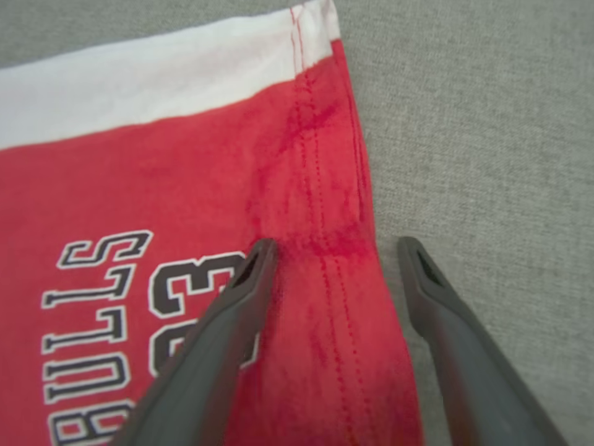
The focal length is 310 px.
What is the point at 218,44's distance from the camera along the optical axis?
12.3cm

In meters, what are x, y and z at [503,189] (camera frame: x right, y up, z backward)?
(0.071, 0.012, -0.099)

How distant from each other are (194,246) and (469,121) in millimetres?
106

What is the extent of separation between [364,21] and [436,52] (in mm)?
33

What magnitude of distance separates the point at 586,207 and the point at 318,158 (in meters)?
0.094

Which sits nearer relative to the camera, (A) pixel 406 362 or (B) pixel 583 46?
(A) pixel 406 362

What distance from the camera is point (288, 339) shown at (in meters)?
0.090

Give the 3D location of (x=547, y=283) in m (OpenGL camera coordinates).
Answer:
(0.080, -0.019, -0.090)

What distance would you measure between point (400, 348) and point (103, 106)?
138 millimetres

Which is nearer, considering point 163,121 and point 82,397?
point 82,397

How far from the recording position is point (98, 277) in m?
0.097

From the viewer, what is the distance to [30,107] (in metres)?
0.126

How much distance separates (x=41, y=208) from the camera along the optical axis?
4.27 inches

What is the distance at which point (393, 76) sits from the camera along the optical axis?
115 mm

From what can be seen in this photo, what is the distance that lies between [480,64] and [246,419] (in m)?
0.149

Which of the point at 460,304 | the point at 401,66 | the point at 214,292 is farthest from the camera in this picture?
the point at 401,66

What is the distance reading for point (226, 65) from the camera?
12.1 cm

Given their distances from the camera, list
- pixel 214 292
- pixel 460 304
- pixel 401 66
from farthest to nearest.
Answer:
pixel 401 66
pixel 214 292
pixel 460 304

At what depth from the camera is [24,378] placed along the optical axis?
0.285ft

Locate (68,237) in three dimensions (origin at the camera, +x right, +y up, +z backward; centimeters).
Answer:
(-7.4, -0.5, -10.4)

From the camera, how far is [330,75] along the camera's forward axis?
108mm

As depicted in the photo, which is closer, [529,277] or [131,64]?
[529,277]

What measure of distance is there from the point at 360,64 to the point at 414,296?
0.091 meters
